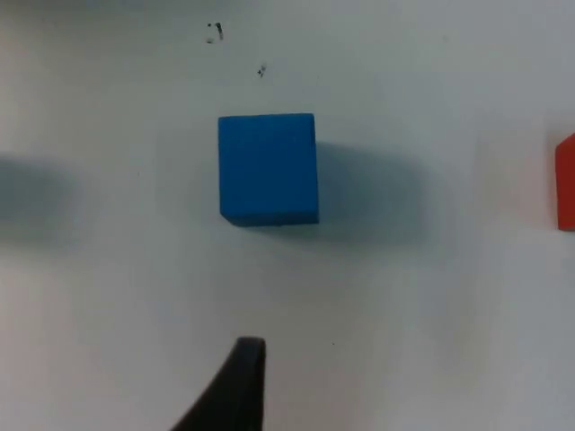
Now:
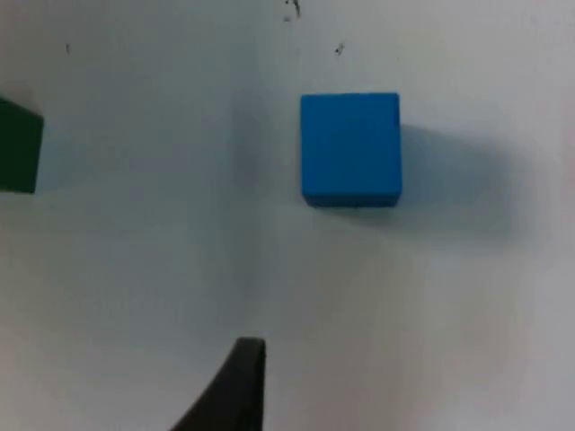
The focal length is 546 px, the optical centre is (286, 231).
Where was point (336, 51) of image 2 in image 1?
[258, 73]
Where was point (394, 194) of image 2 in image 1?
[312, 211]
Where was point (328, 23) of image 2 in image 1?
[247, 46]
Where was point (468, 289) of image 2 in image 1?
[388, 301]
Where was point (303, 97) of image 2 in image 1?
[220, 119]
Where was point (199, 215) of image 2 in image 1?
[123, 237]
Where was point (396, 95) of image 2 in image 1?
[312, 115]
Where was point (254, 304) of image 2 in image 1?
[181, 325]
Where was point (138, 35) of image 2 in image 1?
[57, 57]
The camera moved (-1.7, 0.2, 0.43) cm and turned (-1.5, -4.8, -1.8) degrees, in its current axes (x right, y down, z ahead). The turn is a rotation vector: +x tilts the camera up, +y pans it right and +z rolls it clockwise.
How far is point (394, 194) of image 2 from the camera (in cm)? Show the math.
Same point in image 1: (312, 211)
Lens distortion: small
Without the rotation = (312, 211) rotated by (1.5, 4.8, 1.8) degrees = (359, 198)
Disparity in x = 359 − 394 = -35 px
Pixels from centre = 359 − 286 = 73 px
Depth = (focal length × move right − pixels from centre × move ahead) / disparity = (546 × (-1.7) − 73 × 0.43) / (-35) = (-928.2 − 31.39) / (-35) = -959.59 / (-35) = 27.4 cm
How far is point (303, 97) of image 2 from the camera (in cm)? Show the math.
Same point in image 1: (220, 119)
Lens distortion: small
Without the rotation = (220, 119) rotated by (1.5, 4.8, 1.8) degrees = (270, 103)
Disparity in x = 270 − 303 = -33 px
Pixels from centre = 270 − 286 = -16 px
Depth = (focal length × move right − pixels from centre × move ahead) / disparity = (546 × (-1.7) − (-16) × 0.43) / (-33) = (-928.2 − (-6.88)) / (-33) = -921.32 / (-33) = 27.9 cm
